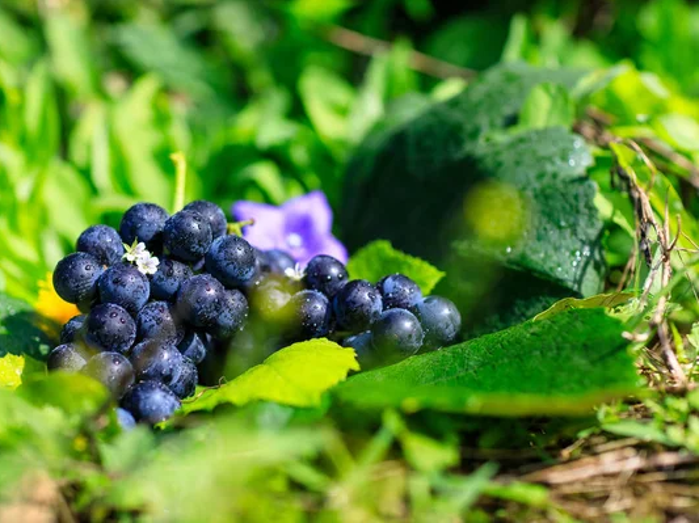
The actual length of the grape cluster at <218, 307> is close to 11.2 centimetres.
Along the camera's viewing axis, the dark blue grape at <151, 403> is 30.1 centimetres out.
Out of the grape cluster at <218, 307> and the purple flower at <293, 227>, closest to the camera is the grape cluster.
